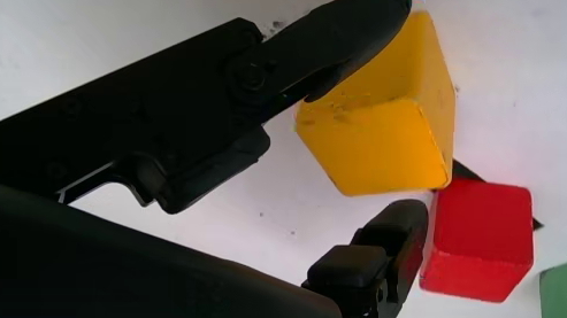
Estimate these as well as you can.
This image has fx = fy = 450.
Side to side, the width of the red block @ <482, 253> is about 47 millimetres.
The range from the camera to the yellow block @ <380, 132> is 155 millimetres.
